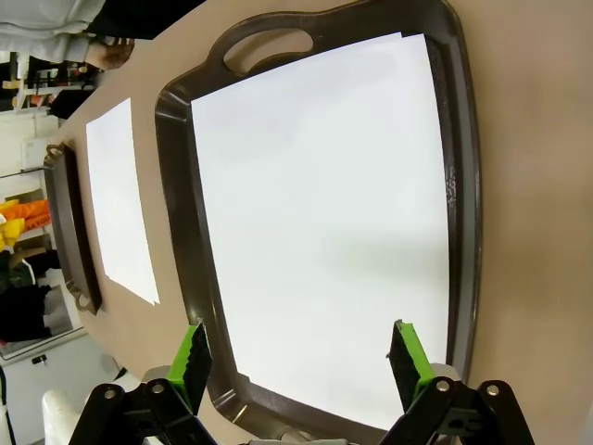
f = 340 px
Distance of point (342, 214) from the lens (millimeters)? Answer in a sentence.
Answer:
The z-distance from the camera to point (342, 214) is 228 millimeters.
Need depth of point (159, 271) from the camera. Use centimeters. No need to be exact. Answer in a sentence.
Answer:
The camera is separated from point (159, 271) by 43 centimeters.
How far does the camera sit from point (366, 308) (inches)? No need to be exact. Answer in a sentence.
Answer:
The camera sees point (366, 308) at a depth of 9 inches.
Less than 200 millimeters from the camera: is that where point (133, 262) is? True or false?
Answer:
false
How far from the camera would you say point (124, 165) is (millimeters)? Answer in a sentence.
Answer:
Point (124, 165) is at a depth of 431 millimeters.
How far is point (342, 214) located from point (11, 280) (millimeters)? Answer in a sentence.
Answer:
The real-world distance between point (342, 214) and point (11, 280) is approximately 3894 millimeters.
